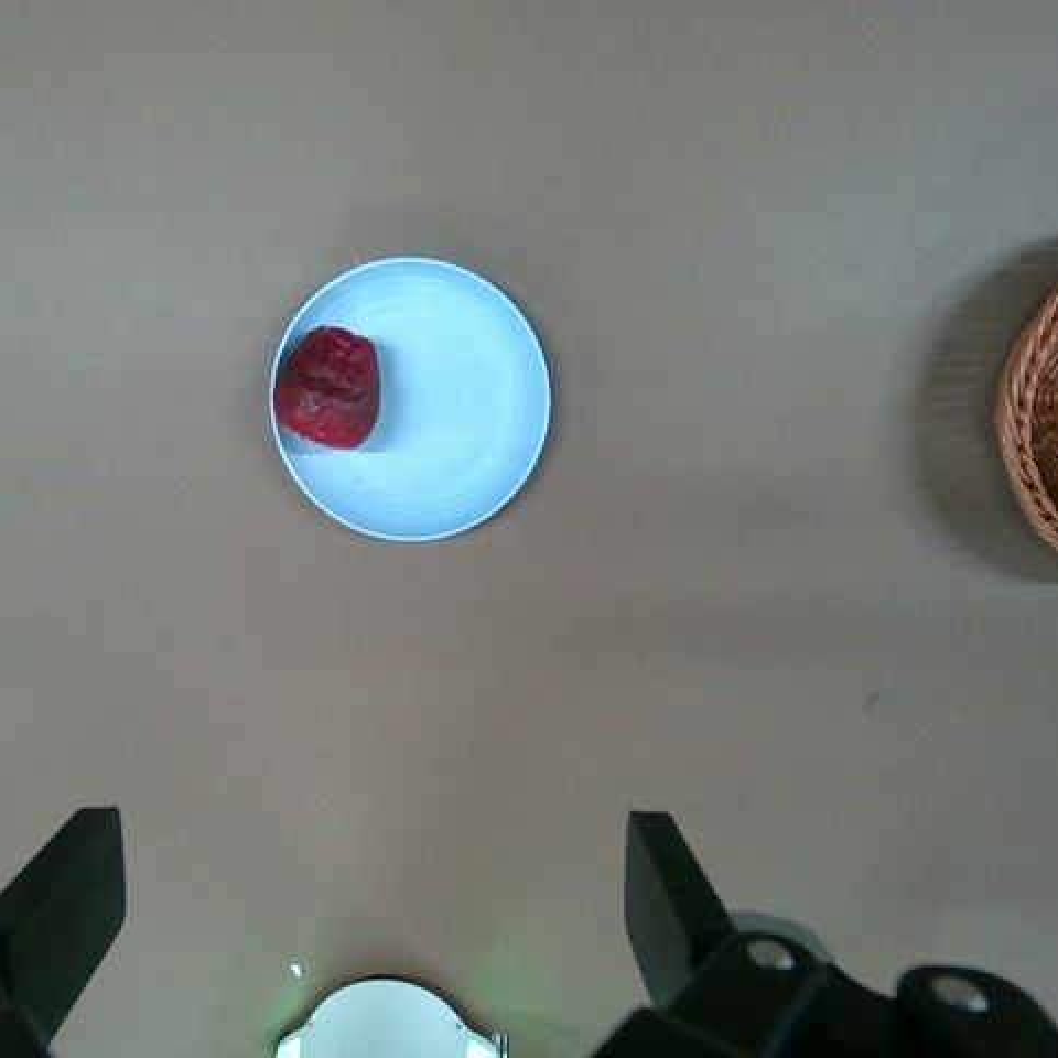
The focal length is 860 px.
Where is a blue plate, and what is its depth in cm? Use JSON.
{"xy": [452, 450], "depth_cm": 63.0}
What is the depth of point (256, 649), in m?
0.668
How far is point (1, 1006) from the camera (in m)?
0.089
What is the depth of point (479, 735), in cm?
67.4
